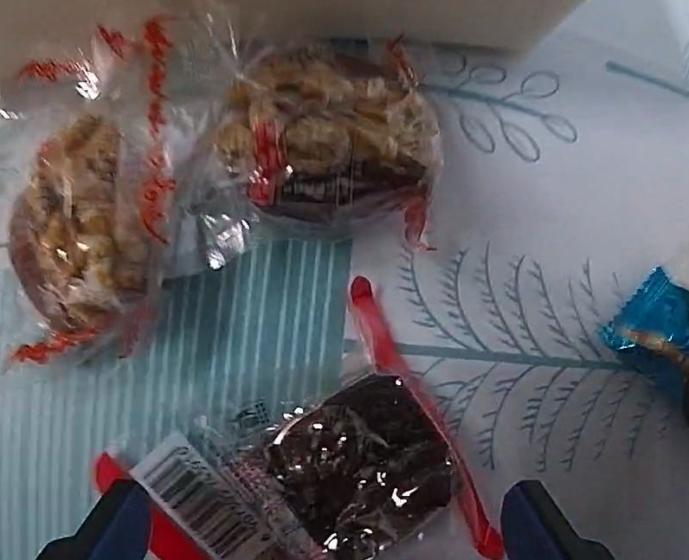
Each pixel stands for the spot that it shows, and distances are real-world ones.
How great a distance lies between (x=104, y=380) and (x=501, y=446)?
0.357 ft

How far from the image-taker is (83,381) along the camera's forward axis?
0.128 m

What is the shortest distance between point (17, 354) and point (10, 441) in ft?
0.081

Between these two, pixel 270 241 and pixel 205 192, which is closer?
pixel 205 192

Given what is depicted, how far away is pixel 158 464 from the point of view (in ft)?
0.410

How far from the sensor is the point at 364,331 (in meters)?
0.138

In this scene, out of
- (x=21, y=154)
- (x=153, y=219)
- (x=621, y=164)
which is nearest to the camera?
(x=153, y=219)

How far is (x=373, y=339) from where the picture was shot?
0.451 ft

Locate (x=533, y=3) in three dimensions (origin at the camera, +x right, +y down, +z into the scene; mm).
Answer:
(52, -77, 127)

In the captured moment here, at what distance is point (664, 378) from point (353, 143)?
0.113 m

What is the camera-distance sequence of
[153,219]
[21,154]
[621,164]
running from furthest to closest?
[621,164]
[21,154]
[153,219]

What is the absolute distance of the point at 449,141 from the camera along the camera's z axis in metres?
0.152

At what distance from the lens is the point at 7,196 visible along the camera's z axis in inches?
5.29

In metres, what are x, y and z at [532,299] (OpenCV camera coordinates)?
(0.054, 0.004, 0.146)

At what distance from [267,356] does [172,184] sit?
2.04 inches

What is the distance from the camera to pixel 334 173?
0.116 m

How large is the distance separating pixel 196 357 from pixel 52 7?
10.1 cm

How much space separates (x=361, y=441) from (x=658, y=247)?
0.119 metres

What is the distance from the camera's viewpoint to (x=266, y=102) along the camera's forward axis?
11.1 centimetres

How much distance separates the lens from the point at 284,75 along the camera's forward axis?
0.115 m

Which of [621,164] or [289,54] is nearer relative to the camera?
[289,54]

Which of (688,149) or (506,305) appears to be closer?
(506,305)

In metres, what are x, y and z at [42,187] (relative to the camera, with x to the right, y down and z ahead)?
(-0.071, -0.024, 0.112)
